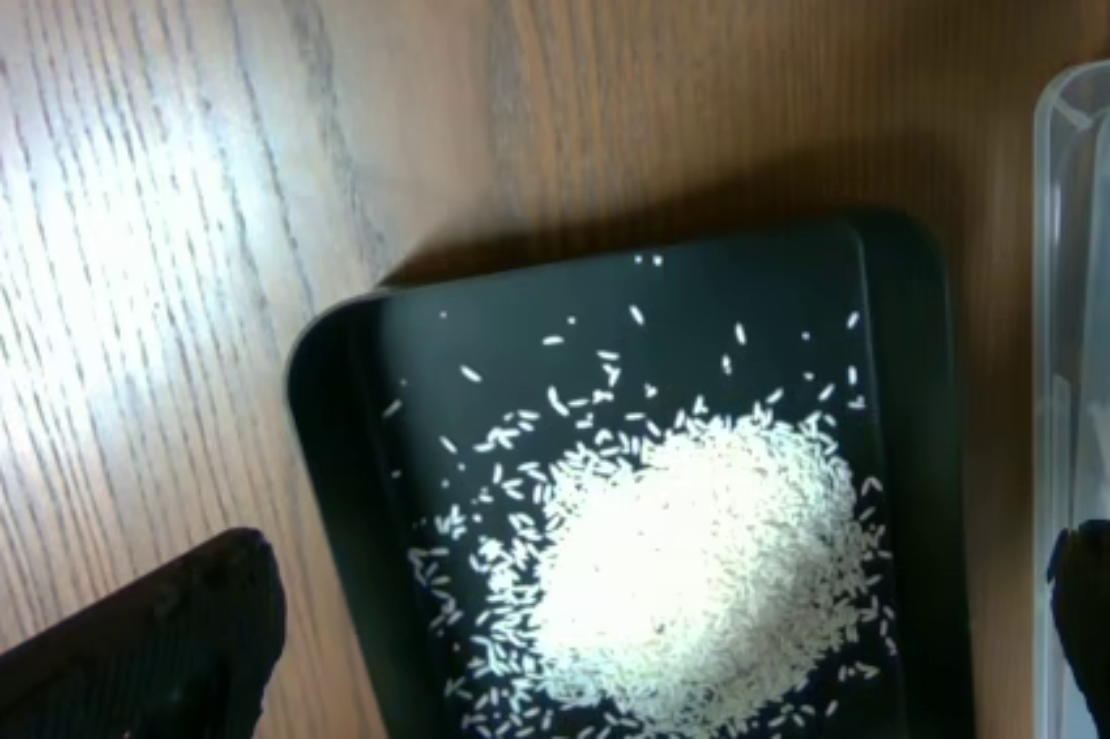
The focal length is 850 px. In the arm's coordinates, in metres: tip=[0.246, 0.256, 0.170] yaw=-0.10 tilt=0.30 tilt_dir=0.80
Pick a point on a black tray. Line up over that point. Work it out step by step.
Black tray: pixel (779, 283)
Spot straight below the gripper: (552, 250)
Offset right in the image ~ 0.075 m
Offset up in the image ~ -0.012 m
Image right, in the arm's axes = (cos(yaw), sin(yaw)) = (cos(-0.10), sin(-0.10)) = (0.995, -0.100)
Image up, in the arm's axes = (-sin(yaw), cos(yaw)) = (0.100, 0.995)
Move = offset right * image right + offset up * image up = 0.075 * (0.995, -0.100) + (-0.012) * (0.100, 0.995) = (0.073, -0.019) m
Target = tip + move = (0.246, 0.256) + (0.073, -0.019) = (0.319, 0.237) m
Length of the move = sqrt(0.073**2 + (-0.019)**2) = 0.075 m
Lined up to begin with (within 0.02 m)? 0.075 >= 0.02, so no
